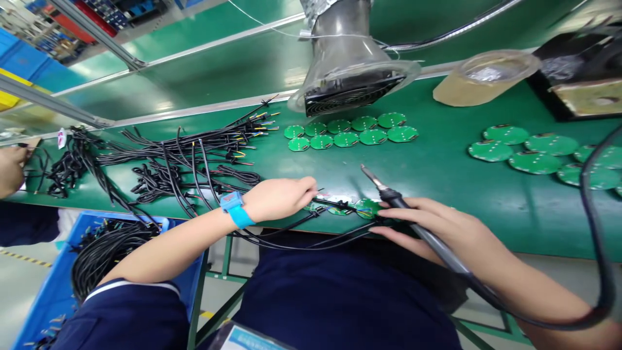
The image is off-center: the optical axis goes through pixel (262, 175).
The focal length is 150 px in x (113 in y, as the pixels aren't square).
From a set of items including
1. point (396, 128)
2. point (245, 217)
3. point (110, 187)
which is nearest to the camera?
point (245, 217)

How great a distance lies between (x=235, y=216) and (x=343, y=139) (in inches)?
10.80

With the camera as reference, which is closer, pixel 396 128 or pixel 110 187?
pixel 396 128

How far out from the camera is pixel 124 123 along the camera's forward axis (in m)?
0.583

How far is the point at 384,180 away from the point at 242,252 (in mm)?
1084

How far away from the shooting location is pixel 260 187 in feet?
0.704

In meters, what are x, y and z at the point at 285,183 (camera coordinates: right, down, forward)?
(0.031, 0.015, 0.211)

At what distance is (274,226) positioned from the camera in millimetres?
287

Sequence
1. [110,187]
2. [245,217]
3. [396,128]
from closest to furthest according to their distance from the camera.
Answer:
[245,217] < [396,128] < [110,187]

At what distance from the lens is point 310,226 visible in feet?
0.872

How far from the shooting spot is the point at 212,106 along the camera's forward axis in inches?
17.92

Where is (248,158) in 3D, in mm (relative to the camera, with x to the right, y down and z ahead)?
(-34, -52, 350)

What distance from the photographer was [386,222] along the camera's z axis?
22.1 cm

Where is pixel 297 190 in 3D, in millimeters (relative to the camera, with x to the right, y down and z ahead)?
(46, 27, 205)

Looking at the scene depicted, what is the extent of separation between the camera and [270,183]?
21.4cm

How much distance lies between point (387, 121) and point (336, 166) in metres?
0.148

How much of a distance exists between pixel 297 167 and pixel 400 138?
191 millimetres

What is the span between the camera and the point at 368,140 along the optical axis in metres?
0.287

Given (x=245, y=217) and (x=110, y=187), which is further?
(x=110, y=187)

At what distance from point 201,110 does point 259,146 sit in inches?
10.71

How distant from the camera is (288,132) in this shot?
343 millimetres

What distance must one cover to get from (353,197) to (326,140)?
6.06 inches
